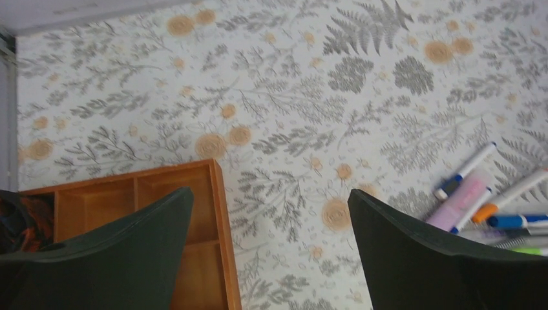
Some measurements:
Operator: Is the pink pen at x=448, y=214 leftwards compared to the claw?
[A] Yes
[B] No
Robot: B
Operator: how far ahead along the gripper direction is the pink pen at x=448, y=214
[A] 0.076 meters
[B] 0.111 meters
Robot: A
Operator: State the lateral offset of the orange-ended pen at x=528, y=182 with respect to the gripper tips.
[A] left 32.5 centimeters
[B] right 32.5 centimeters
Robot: B
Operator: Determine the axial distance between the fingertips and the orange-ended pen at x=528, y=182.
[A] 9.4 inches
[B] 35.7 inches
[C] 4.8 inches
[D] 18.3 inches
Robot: C
